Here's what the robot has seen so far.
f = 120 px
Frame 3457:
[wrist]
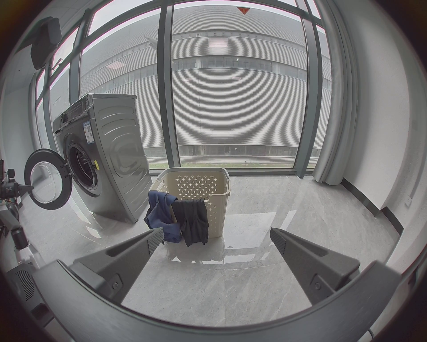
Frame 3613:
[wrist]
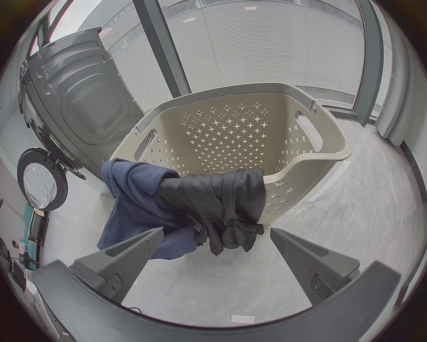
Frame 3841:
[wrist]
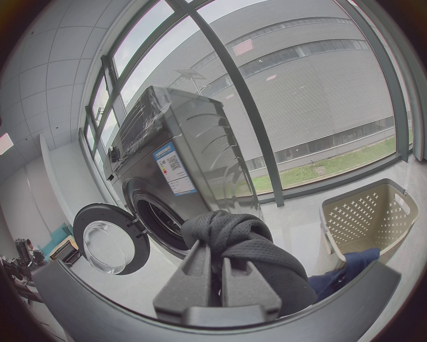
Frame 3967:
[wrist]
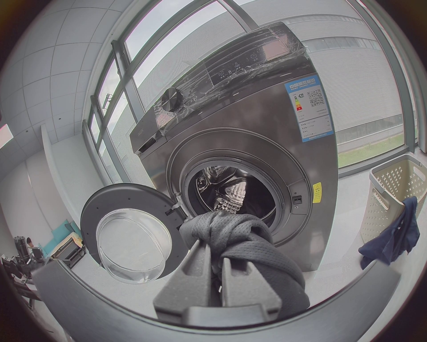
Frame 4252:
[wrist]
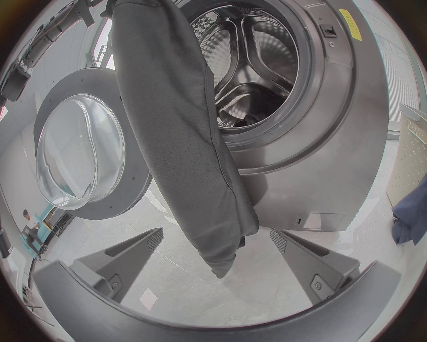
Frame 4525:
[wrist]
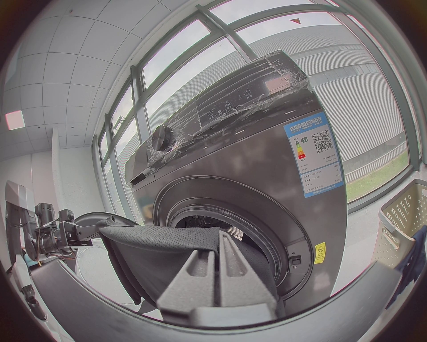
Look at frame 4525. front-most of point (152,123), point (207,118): point (207,118)
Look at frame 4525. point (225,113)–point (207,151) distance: 7.0cm
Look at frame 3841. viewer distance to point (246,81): 71.7cm
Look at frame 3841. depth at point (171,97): 21.5cm
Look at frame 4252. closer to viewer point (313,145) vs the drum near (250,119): point (313,145)
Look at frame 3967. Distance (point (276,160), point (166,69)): 145.0cm
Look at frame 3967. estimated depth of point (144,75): 107.2cm
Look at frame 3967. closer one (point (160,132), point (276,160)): point (276,160)
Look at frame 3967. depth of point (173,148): 31.9cm
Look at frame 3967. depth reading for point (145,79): 108.7cm
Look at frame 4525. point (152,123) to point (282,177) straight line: 170.3cm
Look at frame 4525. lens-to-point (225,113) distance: 16.9cm
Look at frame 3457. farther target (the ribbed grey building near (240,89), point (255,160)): point (255,160)
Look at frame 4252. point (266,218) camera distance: 31.4cm
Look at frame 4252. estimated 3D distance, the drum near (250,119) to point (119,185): 43.3cm
